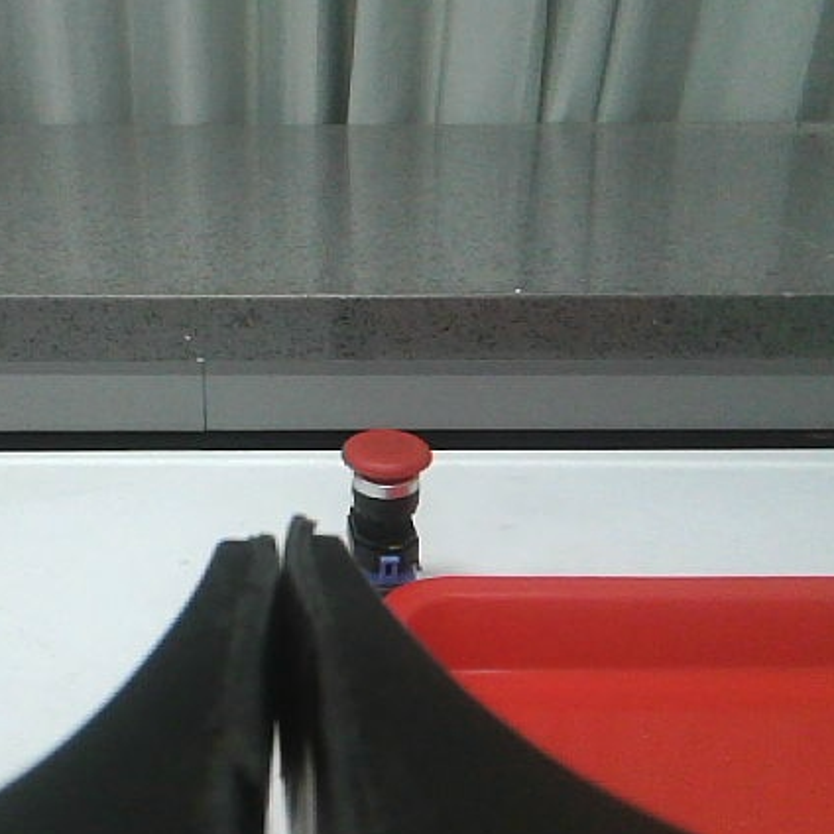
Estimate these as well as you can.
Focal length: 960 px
If this photo were printed as a transparency, would the red tray @ (736, 705) appear on the left or right when viewed face-down?
A) left B) right
Answer: A
Would cropping away the right half of this picture keep the part of the red tray @ (736, 705) in view?
A) yes B) no
Answer: B
